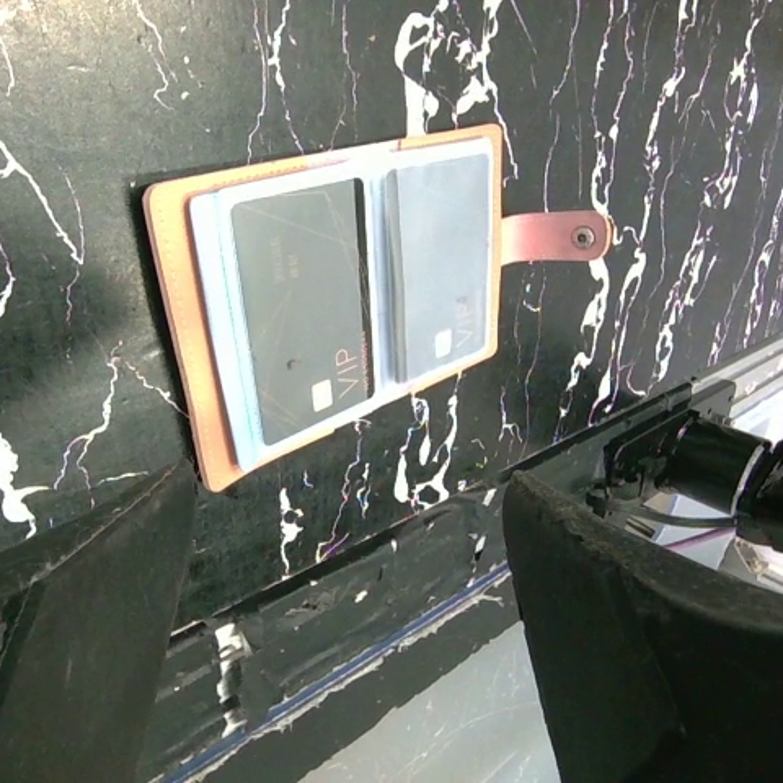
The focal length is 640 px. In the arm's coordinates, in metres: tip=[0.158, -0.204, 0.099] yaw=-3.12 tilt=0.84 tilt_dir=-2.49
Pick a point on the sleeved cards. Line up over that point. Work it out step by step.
Sleeved cards: pixel (309, 307)
Spot straight below the gripper: (191, 384)
Error right in the picture ≈ 0.045 m
Error up in the picture ≈ 0.016 m
Picture right, in the arm's axes = (cos(yaw), sin(yaw)) = (cos(-3.12), sin(-3.12)) = (-1.000, -0.022)
Picture up, in the arm's axes = (-sin(yaw), cos(yaw)) = (0.022, -1.000)
Move = error right * picture right + error up * picture up = 0.045 * (-1.000, -0.022) + 0.016 * (0.022, -1.000) = (-0.045, -0.017) m
Target = tip + move = (0.158, -0.204) + (-0.045, -0.017) = (0.113, -0.221) m
Length of the move = sqrt((-0.045)^2 + (-0.017)^2) = 0.048 m
Lined up before the move (within 0.02 m)? 0.048 >= 0.02, so no
